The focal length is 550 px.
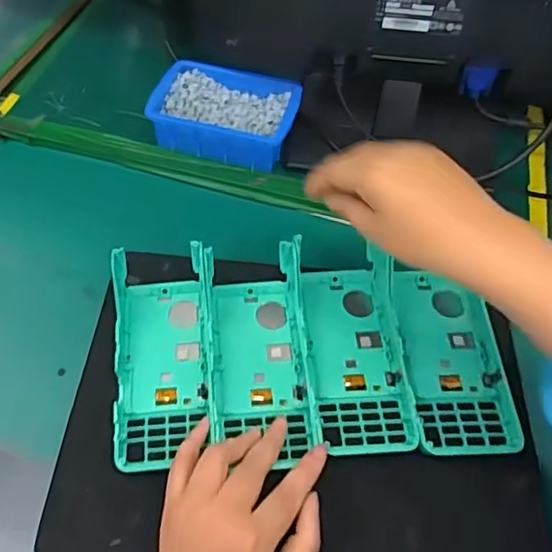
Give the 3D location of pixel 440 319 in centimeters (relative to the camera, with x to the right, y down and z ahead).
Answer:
(13.7, 3.3, 48.9)

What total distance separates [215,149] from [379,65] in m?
0.181

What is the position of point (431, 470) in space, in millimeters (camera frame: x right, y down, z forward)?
(108, 135, 426)

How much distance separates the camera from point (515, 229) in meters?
0.322

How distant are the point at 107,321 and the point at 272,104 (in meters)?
0.284

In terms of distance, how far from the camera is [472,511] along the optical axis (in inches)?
16.54

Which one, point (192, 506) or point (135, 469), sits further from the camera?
point (135, 469)

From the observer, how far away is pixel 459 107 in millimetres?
545

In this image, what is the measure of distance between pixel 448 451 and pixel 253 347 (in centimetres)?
16.3

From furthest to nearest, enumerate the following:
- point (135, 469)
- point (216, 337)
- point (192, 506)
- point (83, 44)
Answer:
point (83, 44), point (216, 337), point (135, 469), point (192, 506)

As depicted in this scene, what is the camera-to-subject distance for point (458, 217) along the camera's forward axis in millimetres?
331

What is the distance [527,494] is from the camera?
0.430 m

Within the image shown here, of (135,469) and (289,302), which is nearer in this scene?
(135,469)

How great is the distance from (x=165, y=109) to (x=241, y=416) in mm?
315

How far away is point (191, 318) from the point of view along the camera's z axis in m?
0.479

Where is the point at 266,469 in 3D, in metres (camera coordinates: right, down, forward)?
(-0.008, 0.130, 0.400)

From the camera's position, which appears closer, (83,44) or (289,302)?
(289,302)

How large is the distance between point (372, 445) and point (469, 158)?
1.033 ft

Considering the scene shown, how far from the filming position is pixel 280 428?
1.405 ft

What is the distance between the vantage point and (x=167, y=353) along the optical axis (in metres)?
0.462

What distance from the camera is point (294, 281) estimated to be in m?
0.481

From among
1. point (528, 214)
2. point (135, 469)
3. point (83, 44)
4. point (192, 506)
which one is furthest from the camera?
point (83, 44)

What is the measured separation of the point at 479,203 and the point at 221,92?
345 mm
